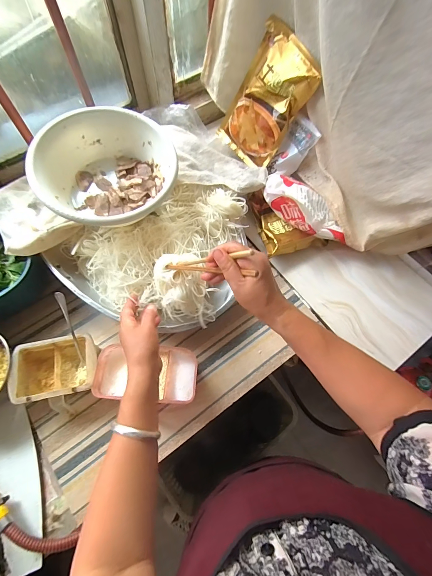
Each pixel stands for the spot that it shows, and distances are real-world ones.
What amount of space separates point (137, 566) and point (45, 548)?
0.932 ft

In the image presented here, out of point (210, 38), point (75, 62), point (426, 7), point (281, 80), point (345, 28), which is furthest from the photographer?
point (210, 38)

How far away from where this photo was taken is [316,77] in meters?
0.584

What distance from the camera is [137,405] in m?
0.370

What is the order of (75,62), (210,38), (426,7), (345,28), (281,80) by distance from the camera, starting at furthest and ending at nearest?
(210,38), (281,80), (75,62), (345,28), (426,7)

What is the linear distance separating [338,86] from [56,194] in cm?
56.1

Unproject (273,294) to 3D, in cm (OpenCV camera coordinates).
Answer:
(7.4, 0.8, 36.5)

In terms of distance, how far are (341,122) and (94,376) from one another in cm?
66.6

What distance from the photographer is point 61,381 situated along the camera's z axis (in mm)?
519

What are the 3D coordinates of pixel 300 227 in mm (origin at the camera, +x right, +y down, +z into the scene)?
(189, -136, 637)

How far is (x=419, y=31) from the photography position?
41.5 cm

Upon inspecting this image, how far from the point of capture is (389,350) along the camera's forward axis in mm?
586

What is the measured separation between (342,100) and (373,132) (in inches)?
3.34

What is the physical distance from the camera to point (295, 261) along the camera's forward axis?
663 mm

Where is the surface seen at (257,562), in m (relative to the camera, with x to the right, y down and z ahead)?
(0.033, 0.218, 0.225)

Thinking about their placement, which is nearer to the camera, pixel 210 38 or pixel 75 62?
pixel 75 62

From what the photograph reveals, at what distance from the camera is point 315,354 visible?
36.2 centimetres

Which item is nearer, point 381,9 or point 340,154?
point 381,9

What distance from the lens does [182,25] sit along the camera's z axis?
2.239ft

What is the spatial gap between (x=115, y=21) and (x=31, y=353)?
68.9 centimetres

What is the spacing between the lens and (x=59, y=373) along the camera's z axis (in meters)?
0.518
